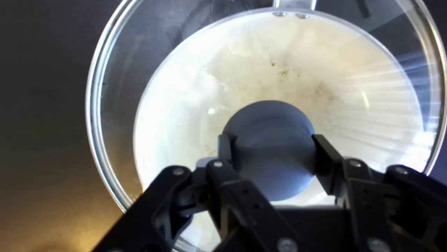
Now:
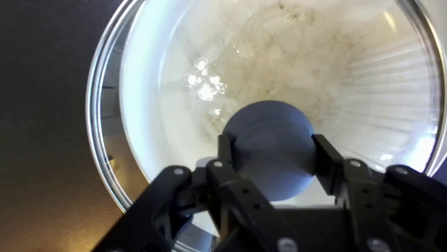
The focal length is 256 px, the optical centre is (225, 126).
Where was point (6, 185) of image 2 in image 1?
[33, 188]
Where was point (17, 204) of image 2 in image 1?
[41, 204]
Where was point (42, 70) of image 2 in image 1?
[70, 99]
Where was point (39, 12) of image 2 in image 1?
[71, 53]
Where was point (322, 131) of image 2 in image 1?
hidden
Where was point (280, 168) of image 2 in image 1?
moved
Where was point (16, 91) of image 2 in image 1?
[47, 113]
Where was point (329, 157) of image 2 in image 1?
on the gripper
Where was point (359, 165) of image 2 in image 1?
on the gripper
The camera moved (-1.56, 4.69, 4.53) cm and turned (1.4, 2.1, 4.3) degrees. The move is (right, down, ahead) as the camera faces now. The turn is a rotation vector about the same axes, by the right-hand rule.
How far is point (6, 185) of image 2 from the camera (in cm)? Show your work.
Same point in image 1: (33, 188)
Lens distortion: small
Without the rotation = (33, 188) rotated by (-1.4, -2.1, -4.3) degrees = (22, 212)
Parallax in y = 212 - 185 = 27 px
Pixels from centre = 212 - 126 = 86 px
Depth = (focal length · move down - pixels from centre · move ahead) / parallax = (256 · 4.69 - 86 · 4.53) / 27 = (1200.64 - 389.58) / 27 = 811.06 / 27 = 30.0 cm
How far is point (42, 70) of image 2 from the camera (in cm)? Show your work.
Same point in image 1: (70, 99)
Lens distortion: small
Without the rotation = (70, 99) rotated by (-1.4, -2.1, -4.3) degrees = (56, 117)
Parallax in y = 117 - 70 = 47 px
Pixels from centre = 117 - 126 = -9 px
Depth = (focal length · move down - pixels from centre · move ahead) / parallax = (256 · 4.69 - (-9) · 4.53) / 47 = (1200.64 - (-40.77)) / 47 = 1241.41 / 47 = 26.4 cm
